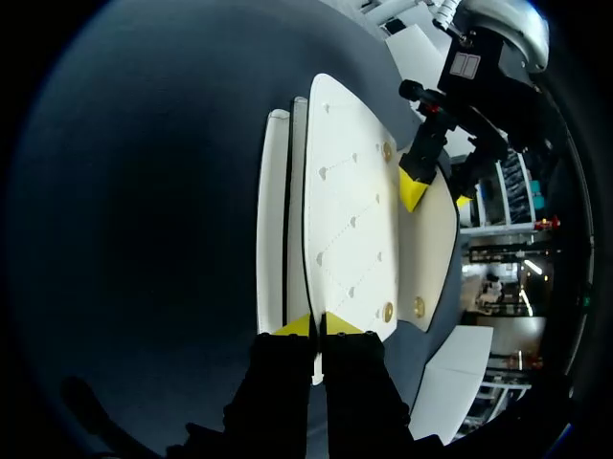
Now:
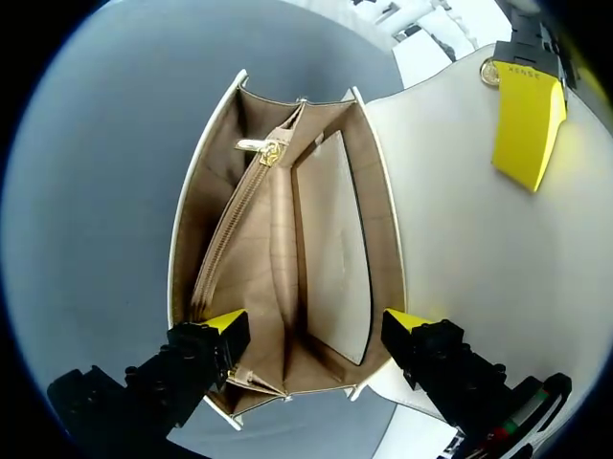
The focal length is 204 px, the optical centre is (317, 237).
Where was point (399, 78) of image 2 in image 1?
[395, 67]
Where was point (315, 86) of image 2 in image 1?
[338, 64]
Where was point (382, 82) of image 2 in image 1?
[384, 69]
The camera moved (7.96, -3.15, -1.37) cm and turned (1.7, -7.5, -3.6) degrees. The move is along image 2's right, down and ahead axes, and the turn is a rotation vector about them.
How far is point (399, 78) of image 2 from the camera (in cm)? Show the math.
In image 1: (395, 67)
Lens distortion: too large to triangulate
Depth by eye ≈ 37.5 cm
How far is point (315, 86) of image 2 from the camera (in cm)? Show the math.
In image 1: (338, 64)
Lens distortion: too large to triangulate
Depth by eye ≈ 23.4 cm
